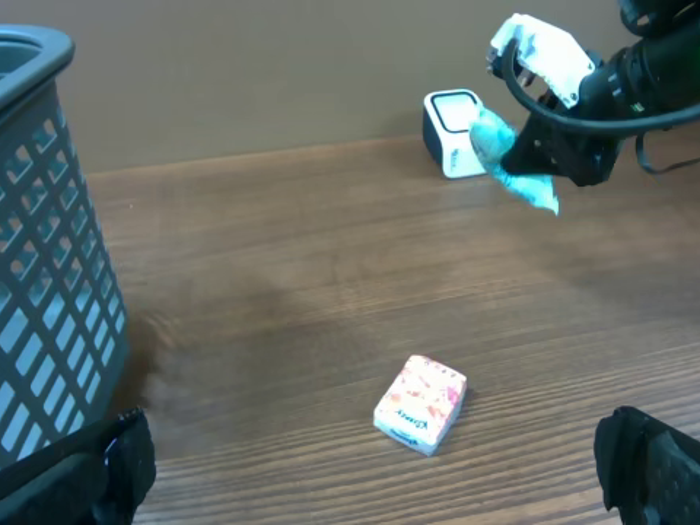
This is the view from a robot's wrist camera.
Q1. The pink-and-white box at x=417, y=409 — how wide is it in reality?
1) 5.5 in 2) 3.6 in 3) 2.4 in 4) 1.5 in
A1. 3

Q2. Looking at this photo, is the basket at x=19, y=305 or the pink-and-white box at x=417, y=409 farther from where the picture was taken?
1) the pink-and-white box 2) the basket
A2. 1

